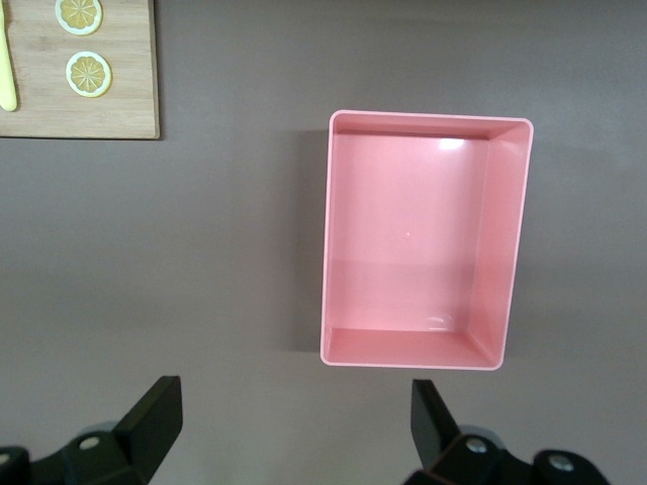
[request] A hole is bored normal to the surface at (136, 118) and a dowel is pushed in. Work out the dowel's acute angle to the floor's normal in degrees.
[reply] 4 deg
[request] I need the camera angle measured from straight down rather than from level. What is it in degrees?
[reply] 10 deg
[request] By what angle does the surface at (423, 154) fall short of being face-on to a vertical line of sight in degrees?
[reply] 0 deg
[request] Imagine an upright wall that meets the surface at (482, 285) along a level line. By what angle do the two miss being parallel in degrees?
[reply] 3 deg
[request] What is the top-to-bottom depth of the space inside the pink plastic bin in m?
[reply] 0.10 m
